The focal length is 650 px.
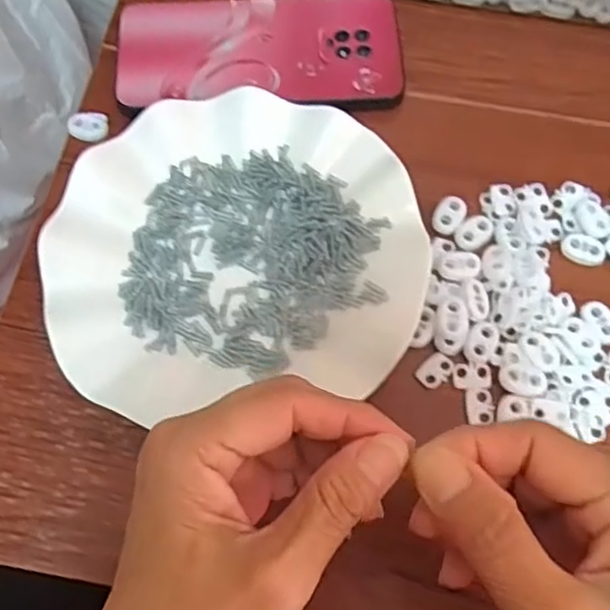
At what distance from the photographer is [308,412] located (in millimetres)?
215

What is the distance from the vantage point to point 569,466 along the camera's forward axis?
20.5 centimetres

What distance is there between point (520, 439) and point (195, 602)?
11.4 centimetres

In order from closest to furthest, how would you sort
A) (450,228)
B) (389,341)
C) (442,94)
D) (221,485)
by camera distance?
(221,485) → (389,341) → (450,228) → (442,94)

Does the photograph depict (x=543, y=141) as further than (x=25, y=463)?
Yes

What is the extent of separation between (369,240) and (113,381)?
0.144 m

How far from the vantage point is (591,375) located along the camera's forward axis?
32.0cm

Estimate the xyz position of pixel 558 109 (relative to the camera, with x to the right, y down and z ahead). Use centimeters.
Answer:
(15.0, -11.6, 38.3)

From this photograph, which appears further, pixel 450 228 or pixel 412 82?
pixel 412 82

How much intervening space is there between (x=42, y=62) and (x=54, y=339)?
1.381ft

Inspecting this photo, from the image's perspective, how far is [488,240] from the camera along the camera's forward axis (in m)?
0.347

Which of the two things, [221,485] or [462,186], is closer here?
[221,485]

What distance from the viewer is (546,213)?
35.3cm

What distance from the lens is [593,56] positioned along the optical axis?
1.285 ft

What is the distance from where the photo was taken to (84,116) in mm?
368

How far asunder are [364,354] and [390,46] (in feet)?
0.624

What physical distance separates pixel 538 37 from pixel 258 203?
0.683ft

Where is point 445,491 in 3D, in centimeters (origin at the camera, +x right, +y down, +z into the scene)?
(4.4, 5.9, 20.4)

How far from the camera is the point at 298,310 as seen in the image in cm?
32.7

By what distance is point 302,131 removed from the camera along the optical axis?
35.4cm

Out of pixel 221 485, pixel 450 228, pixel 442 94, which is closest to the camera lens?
pixel 221 485

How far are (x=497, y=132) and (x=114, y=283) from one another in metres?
0.231

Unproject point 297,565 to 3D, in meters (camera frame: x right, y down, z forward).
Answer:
(-0.002, 0.078, 0.193)
